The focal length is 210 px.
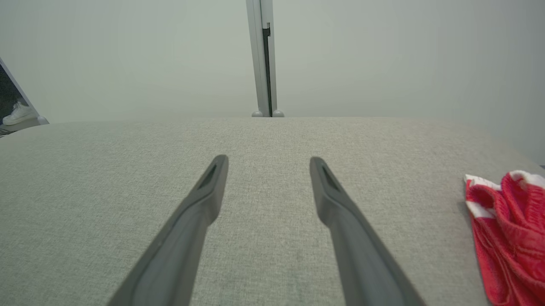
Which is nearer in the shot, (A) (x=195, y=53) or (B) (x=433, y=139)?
(B) (x=433, y=139)

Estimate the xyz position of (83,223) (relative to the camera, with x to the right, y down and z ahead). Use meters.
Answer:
(-0.198, 0.078, 0.211)

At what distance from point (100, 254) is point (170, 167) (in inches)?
4.81

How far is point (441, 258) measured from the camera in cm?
16.4

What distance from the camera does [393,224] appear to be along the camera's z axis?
0.624 ft

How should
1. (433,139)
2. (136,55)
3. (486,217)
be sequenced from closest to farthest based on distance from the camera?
(486,217), (433,139), (136,55)

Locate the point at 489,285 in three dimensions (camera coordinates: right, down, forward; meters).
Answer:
(0.163, 0.102, 0.143)

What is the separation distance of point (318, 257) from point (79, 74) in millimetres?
951

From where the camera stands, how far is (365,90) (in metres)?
0.613

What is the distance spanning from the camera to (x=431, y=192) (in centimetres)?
21.8

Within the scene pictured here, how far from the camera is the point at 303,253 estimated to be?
173 millimetres

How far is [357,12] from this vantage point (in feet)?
1.681

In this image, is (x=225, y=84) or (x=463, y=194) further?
(x=225, y=84)

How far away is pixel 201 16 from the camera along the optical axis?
22.02 inches

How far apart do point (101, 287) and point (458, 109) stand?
84.6 cm

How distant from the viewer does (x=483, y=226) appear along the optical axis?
17.0 cm

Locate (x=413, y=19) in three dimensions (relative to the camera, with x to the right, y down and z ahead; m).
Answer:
(0.353, -0.323, 0.499)

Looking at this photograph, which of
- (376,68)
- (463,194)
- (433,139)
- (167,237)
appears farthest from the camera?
(376,68)

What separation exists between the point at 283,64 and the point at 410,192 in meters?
0.502

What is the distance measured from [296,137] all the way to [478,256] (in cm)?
23.6

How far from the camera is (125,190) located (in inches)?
9.74

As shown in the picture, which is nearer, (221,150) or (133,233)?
(133,233)

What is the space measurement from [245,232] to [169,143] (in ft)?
0.710
